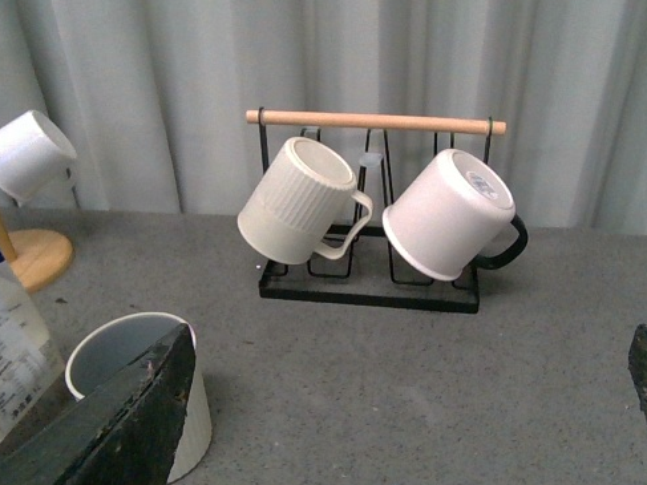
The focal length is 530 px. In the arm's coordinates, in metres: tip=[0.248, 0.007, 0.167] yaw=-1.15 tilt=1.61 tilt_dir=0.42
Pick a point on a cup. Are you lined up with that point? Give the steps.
Cup: pixel (308, 182)
Where the gripper would land if lowered straight down: below the picture
Offset right in the picture ~ -0.054 m
Offset up in the picture ~ 0.341 m
Picture right, in the arm's axes = (cos(yaw), sin(yaw)) = (cos(-1.15), sin(-1.15)) = (0.408, -0.913)
Picture up, in the arm's axes = (-sin(yaw), cos(yaw)) = (0.913, 0.408)
Move = offset right * picture right + offset up * picture up = -0.054 * (0.408, -0.913) + 0.341 * (0.913, 0.408) = (0.289, 0.188) m
Goal = tip + move = (0.248, 0.007) + (0.289, 0.188) = (0.537, 0.195) m
Distance to move = sqrt(0.289**2 + 0.188**2) = 0.345 m
Lined up (within 0.02 m)? 0.345 >= 0.02, so no
